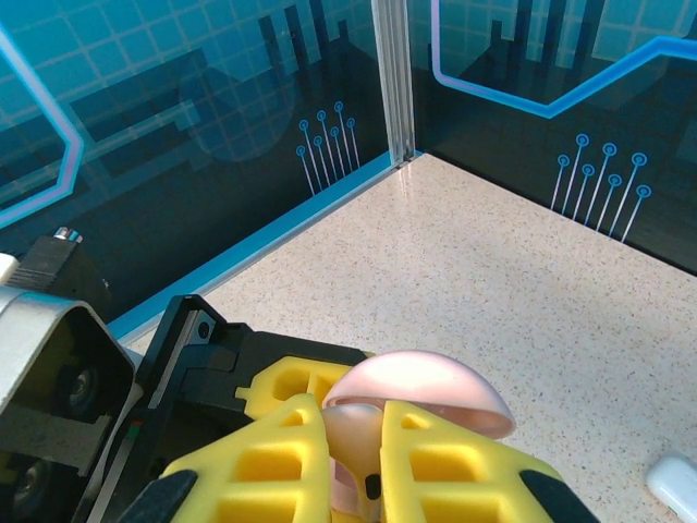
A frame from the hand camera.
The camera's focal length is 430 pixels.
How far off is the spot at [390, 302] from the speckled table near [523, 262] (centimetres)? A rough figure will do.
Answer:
Roughly 20cm.
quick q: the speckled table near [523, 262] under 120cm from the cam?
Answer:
Yes.
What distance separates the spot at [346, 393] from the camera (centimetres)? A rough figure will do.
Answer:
Roughly 10cm.
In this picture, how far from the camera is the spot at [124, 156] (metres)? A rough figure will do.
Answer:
Roughly 0.56m.
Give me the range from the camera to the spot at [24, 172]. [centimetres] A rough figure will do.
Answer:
Roughly 50cm.
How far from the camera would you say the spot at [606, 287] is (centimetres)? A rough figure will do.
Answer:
Roughly 55cm.
